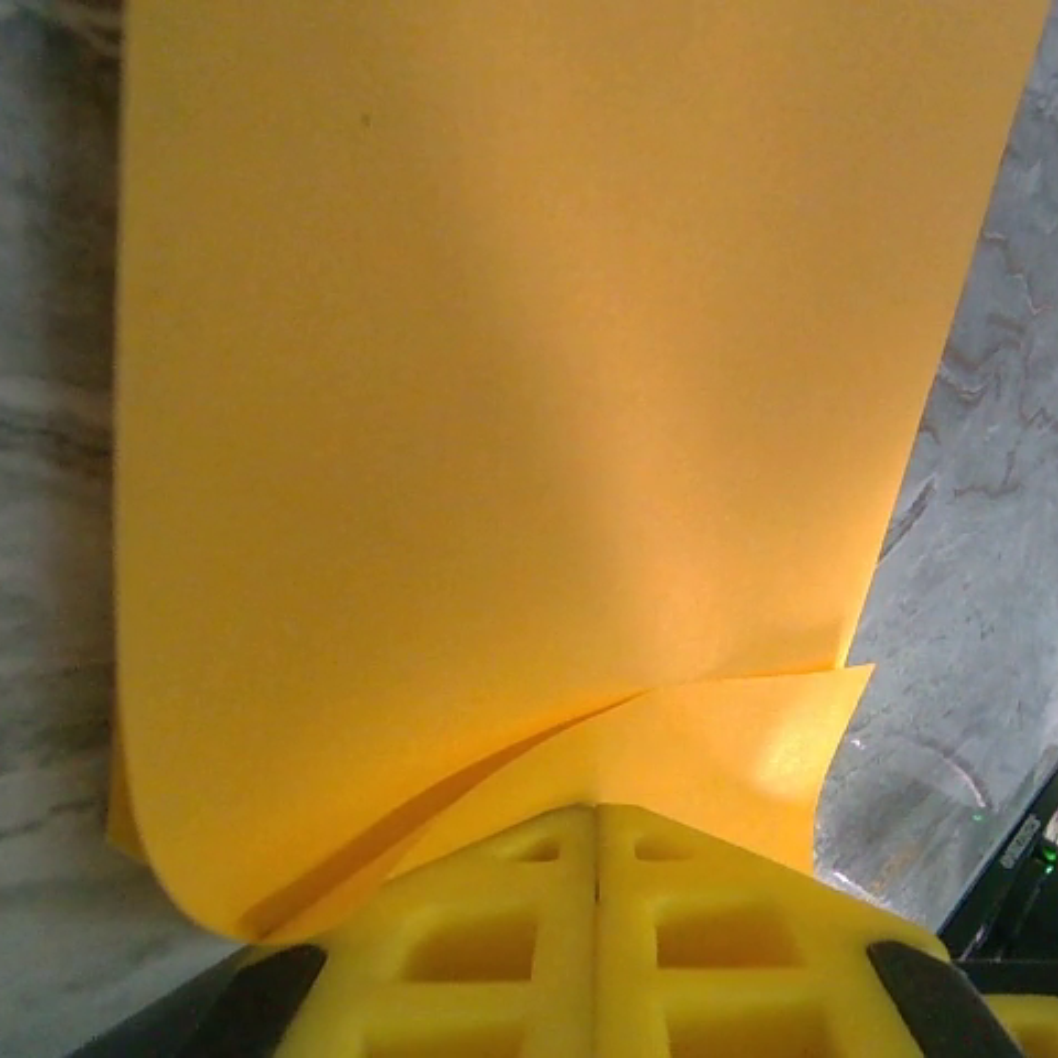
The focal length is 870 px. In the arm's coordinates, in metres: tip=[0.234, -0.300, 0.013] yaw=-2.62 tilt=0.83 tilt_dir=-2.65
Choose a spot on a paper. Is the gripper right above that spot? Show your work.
Paper: pixel (534, 314)
Spot straight below the gripper: (576, 846)
Offset right in the image ≈ -0.006 m
Offset up in the image ≈ 0.059 m
Image right, in the arm's axes = (cos(yaw), sin(yaw)) = (cos(-2.62), sin(-2.62)) = (-0.867, -0.498)
Image up, in the arm's axes = (-sin(yaw), cos(yaw)) = (0.498, -0.867)
Move = offset right × image right + offset up × image up = -0.006 × (-0.867, -0.498) + 0.059 × (0.498, -0.867) = (0.035, -0.048) m
Goal = tip + move = (0.234, -0.300) + (0.035, -0.048) = (0.269, -0.348) m
Distance to move = √(0.035² + (-0.048)²) = 0.059 m
Lined up (within 0.02 m)? 0.059 ≥ 0.02, so no
